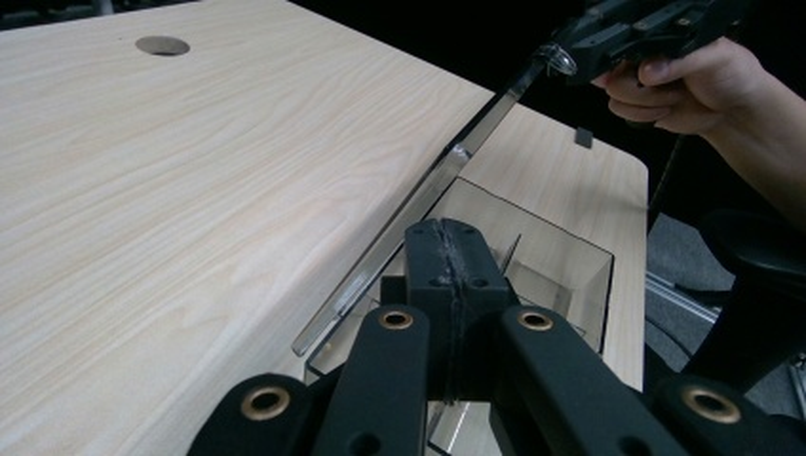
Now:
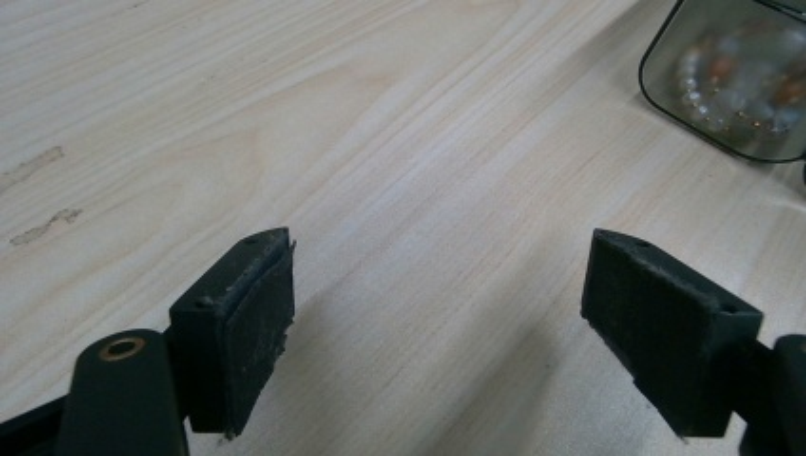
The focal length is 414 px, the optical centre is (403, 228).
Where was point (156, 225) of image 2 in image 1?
out of view
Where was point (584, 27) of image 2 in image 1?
[280, 337]
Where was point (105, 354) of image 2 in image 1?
on the gripper
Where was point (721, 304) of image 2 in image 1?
on the gripper
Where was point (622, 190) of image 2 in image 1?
out of view
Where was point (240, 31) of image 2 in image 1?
out of view
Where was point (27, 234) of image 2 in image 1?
out of view
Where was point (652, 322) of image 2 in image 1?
on the gripper
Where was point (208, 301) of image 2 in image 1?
on the gripper
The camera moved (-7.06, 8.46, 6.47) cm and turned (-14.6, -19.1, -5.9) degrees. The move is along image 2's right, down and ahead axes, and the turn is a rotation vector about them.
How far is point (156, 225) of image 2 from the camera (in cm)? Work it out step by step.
Same point in image 1: out of view, so can't triangulate
Depth by eye ≈ 12.3 cm
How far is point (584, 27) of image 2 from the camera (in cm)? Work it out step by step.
Same point in image 1: (280, 337)
Lens distortion: small
Corrected for the turn = (280, 337) rotated by (14.6, 19.1, 5.9) degrees = (419, 221)
Disparity in y = 221 − 27 = 194 px
Pixels from centre = 221 − 228 = -7 px
Depth = (focal length × move down − pixels from centre × move ahead) ÷ disparity = (414 × 8.46 − (-7) × 6.47) ÷ 194 = (3502.44 − (-45.29)) ÷ 194 = 3547.73 ÷ 194 = 18.3 cm
